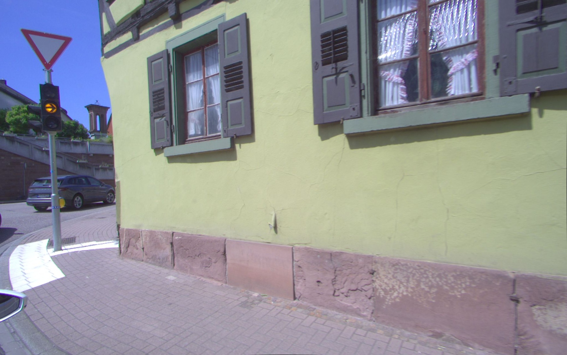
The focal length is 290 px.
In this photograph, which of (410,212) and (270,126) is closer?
(410,212)

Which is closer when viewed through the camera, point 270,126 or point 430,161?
point 430,161

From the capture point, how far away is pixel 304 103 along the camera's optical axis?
3.09m

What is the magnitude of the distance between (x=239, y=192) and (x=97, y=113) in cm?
3901

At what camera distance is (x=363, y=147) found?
2.78 m

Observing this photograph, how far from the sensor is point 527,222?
2.13m

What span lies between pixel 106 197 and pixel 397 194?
17473mm

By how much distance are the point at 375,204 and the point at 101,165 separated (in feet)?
105

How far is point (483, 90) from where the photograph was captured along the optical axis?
2.37m

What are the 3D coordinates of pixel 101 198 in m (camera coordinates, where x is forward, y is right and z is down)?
(15.54, -9.80, 0.81)

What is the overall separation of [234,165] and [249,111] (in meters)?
0.69

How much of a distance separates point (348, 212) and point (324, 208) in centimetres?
26

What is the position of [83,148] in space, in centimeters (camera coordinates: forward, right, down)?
(2982, -2059, -343)

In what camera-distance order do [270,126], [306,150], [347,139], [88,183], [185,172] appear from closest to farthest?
[347,139] < [306,150] < [270,126] < [185,172] < [88,183]

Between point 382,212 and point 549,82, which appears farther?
point 382,212

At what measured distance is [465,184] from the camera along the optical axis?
2.33 metres

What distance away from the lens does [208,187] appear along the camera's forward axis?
4.00 m

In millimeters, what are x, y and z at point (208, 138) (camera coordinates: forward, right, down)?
(4175, -1093, -618)

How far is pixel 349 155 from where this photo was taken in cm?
285

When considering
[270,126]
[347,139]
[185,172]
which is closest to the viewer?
[347,139]

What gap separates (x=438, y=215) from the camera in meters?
2.44

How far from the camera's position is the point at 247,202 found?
361 centimetres

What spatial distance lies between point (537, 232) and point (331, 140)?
5.78 ft
